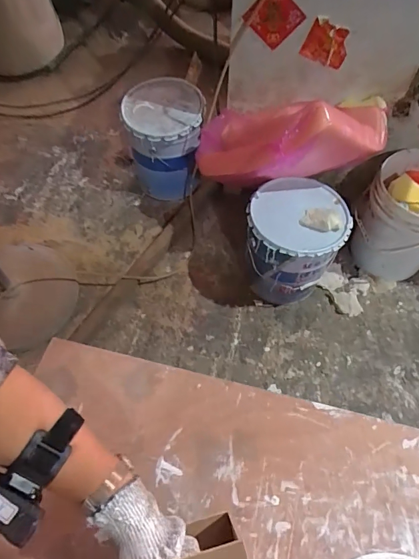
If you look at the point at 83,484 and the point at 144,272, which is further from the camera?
the point at 144,272

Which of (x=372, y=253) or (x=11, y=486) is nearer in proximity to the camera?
(x=11, y=486)

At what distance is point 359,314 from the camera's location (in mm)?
1358

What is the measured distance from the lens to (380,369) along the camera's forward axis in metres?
1.251

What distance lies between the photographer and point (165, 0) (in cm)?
211.1

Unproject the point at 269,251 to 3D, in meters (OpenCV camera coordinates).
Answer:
(0.178, -0.083, 1.169)

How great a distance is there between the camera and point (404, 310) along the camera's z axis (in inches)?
54.14

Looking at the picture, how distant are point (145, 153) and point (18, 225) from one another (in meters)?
0.625

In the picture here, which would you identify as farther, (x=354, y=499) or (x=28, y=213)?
(x=28, y=213)

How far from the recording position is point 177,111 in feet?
4.659

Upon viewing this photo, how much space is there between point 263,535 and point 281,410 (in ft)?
0.452

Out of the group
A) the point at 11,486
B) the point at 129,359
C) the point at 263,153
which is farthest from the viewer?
the point at 263,153

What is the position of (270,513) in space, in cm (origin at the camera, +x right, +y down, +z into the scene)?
(6.9, 26.5, 44.3)

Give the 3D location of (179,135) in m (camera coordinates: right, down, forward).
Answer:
(-0.105, -0.510, 1.384)

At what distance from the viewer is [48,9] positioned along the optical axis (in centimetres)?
218.5

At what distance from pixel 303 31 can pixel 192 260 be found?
2.645 ft

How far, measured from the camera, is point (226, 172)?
124.0 centimetres

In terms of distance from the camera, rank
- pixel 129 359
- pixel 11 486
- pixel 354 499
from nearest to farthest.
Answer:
pixel 11 486, pixel 354 499, pixel 129 359

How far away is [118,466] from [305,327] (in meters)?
1.045

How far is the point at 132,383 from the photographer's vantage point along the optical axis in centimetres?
52.3

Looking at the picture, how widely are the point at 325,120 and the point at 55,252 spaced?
1053 millimetres

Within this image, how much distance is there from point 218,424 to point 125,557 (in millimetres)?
193

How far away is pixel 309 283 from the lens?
1.259 meters
